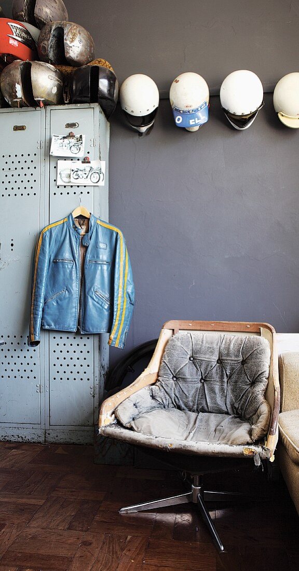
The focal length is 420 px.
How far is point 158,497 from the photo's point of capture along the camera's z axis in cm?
215

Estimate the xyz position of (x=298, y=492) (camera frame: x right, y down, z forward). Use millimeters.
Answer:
(605, 838, 1687)

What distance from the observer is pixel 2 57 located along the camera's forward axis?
2730 millimetres

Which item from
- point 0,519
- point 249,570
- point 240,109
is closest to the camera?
point 249,570

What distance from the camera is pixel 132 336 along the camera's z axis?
2965mm

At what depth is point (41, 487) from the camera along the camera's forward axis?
7.32ft

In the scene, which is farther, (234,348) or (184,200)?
(184,200)

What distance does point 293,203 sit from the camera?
2809mm

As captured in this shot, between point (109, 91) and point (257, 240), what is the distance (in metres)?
1.38

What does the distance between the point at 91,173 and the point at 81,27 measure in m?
0.94

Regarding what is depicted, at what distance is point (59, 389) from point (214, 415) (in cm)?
112

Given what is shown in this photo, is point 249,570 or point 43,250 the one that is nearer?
point 249,570

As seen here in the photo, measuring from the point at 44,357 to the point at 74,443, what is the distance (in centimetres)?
60

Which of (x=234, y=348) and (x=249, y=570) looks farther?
(x=234, y=348)

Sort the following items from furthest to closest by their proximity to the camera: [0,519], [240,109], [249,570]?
[240,109], [0,519], [249,570]

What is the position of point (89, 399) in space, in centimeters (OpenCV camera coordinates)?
(-39, 75, 274)

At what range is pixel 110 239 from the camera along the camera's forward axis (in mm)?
2715

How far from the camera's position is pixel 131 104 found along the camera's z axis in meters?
2.71

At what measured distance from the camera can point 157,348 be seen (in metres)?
2.37

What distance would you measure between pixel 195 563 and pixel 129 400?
2.37ft

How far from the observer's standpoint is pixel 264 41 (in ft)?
9.31

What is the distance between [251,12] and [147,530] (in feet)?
10.5

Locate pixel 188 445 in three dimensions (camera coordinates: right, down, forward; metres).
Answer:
(0.15, 0.63, 1.64)
